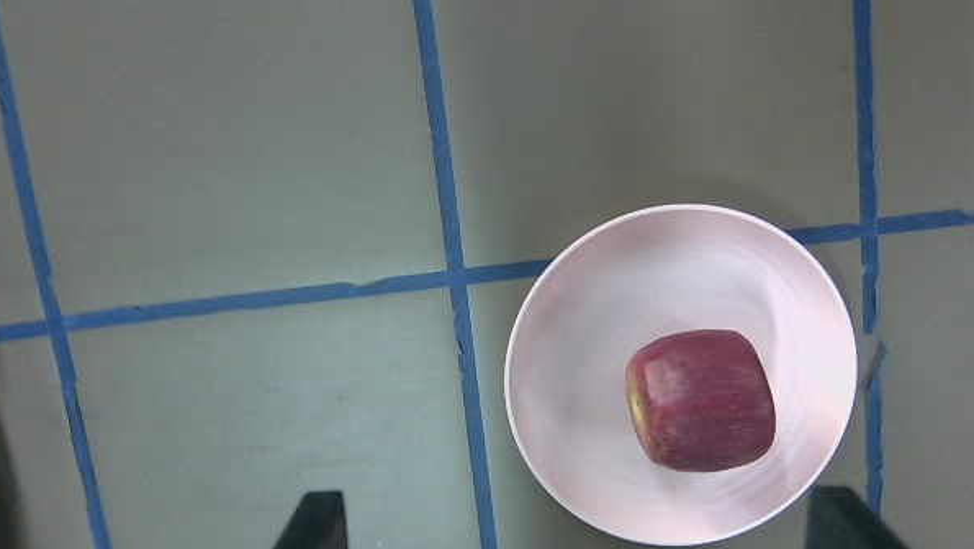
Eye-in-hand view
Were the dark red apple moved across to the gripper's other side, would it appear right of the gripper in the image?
no
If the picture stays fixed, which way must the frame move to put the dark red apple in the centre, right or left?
right
